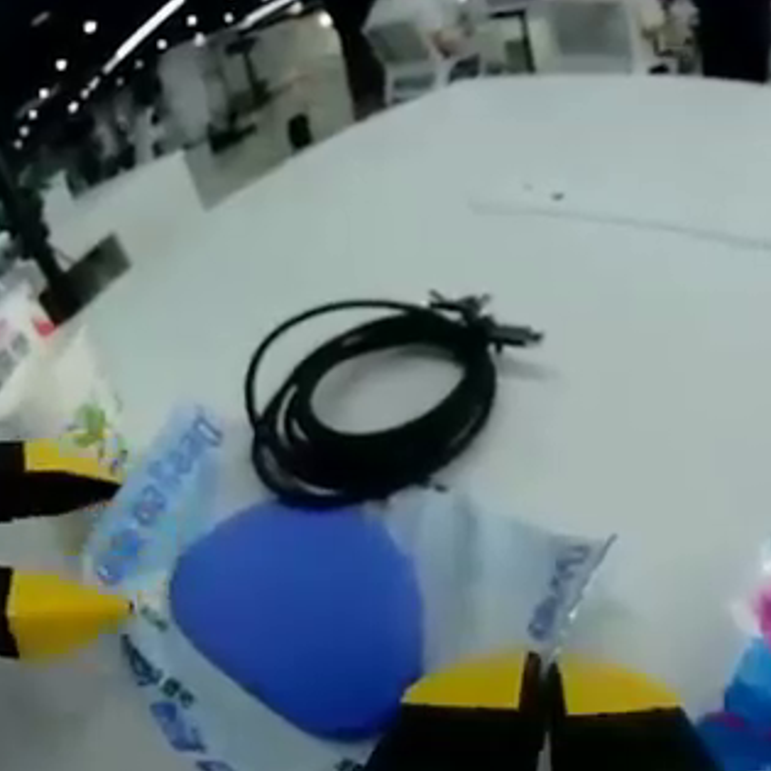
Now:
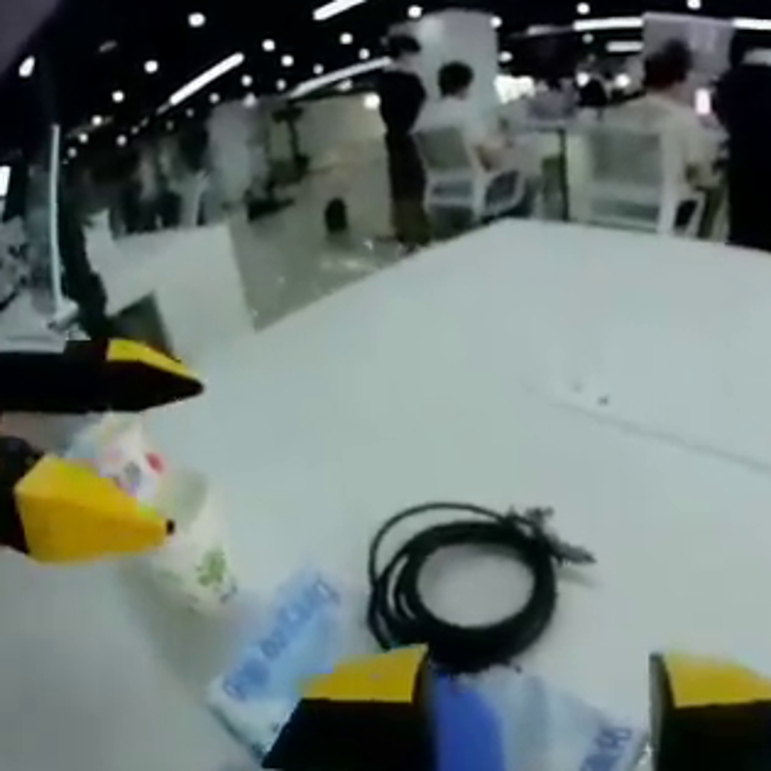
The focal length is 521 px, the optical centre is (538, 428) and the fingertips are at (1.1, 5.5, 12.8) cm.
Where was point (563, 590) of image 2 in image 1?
[505, 382]
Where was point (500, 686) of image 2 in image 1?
[416, 513]
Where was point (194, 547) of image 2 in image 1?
[63, 400]
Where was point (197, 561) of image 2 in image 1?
[68, 418]
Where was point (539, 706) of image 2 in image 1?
[471, 538]
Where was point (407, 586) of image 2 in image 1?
[299, 408]
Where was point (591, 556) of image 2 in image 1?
[537, 335]
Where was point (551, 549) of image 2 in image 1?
[487, 335]
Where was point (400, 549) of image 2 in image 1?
[290, 374]
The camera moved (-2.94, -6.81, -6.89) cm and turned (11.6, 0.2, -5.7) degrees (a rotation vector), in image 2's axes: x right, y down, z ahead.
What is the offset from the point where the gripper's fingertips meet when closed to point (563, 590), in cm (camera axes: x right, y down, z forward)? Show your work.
Match in image 1: (505, 382)
Lens distortion: small
With the camera's turn undone = (505, 382) rotated by (-11.6, -0.2, 5.7) degrees = (503, 485)
Disparity in y = 485 − 590 = -105 px
Pixels from centre = 485 − 428 = 57 px
Depth = (focal length × move down − pixels from centre × move ahead) ÷ disparity = (521 × (-6.81) − 57 × (-6.89)) ÷ (-105) = (-3548.01 − (-392.73)) ÷ (-105) = -3155.28 ÷ (-105) = 30.1 cm
Right of the camera ≈ 1.5 cm
Down from the camera ≈ 9.7 cm
From the fingertips = (right, down, depth) − fingertips = (1.5, 9.7, 30.1) − (1.1, 5.5, 12.8) = (0.4, 4.2, 17.3) cm
Is that point where the fingertips would close? no
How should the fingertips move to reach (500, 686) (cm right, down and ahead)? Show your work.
Match in image 1: (416, 513)
Lens distortion: large, but it has little effect on this depth
With the camera's turn undone = (416, 513) rotated by (-11.6, -0.2, 5.7) degrees = (394, 613)
Disparity in x = 394 − 500 = -106 px
Pixels from centre = 394 − 538 = -144 px
Depth = (focal length × move right − pixels from centre × move ahead) ÷ disparity = (521 × (-2.94) − (-144) × (-6.89)) ÷ (-106) = (-1531.74 − 992.16) ÷ (-106) = -2523.9 ÷ (-106) = 23.8 cm
Right of the camera ≈ -1.9 cm
Down from the camera ≈ 13.0 cm
From the fingertips = (right, down, depth) − fingertips = (-1.9, 13.0, 23.8) − (1.1, 5.5, 12.8) = (-3.0, 7.5, 11.0) cm
Is that point where the fingertips would close? no
